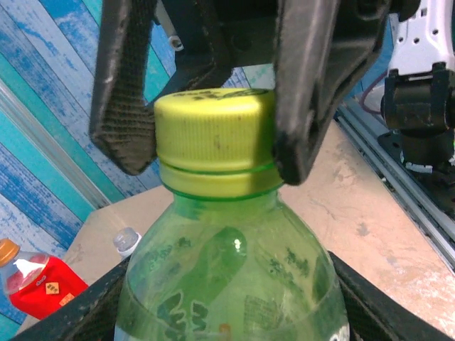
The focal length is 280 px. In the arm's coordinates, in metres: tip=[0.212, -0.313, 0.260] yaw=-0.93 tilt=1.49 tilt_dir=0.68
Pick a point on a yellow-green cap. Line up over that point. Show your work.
Yellow-green cap: pixel (214, 138)
Going straight down, the gripper lands at: (230, 267)
Error right in the picture ~ 0.022 m, after correcting for the viewing angle (in raw pixels, the point is left of the landing spot)
Error up in the picture ~ -0.013 m, after correcting for the viewing angle (in raw pixels, the point is above the landing spot)
Picture right, in the arm's axes = (cos(yaw), sin(yaw)) = (cos(-0.93), sin(-0.93)) = (0.598, -0.802)
Picture up, in the arm's axes = (-sin(yaw), cos(yaw)) = (0.802, 0.598)
Move = error right * picture right + error up * picture up = 0.022 * (0.598, -0.802) + (-0.013) * (0.802, 0.598) = (0.003, -0.025) m
Target = tip + move = (0.212, -0.313) + (0.003, -0.025) = (0.215, -0.338) m
Distance to move = sqrt(0.003**2 + (-0.025)**2) = 0.025 m
Lined up to begin with (within 0.02 m)? 0.025 >= 0.02, so no
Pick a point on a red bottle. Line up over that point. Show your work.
Red bottle: pixel (32, 285)
Going straight down, the gripper lands at: (230, 267)
Error right in the picture ~ -0.285 m
Error up in the picture ~ 0.129 m, after correcting for the viewing angle (in raw pixels, the point is below the landing spot)
Picture right, in the arm's axes = (cos(yaw), sin(yaw)) = (cos(-0.93), sin(-0.93)) = (0.598, -0.802)
Picture up, in the arm's axes = (-sin(yaw), cos(yaw)) = (0.802, 0.598)
Move = error right * picture right + error up * picture up = -0.285 * (0.598, -0.802) + 0.129 * (0.802, 0.598) = (-0.067, 0.306) m
Target = tip + move = (0.212, -0.313) + (-0.067, 0.306) = (0.145, -0.007) m
Distance to move = sqrt((-0.067)**2 + 0.306**2) = 0.313 m
Lined up to begin with (within 0.02 m)? 0.313 >= 0.02, so no
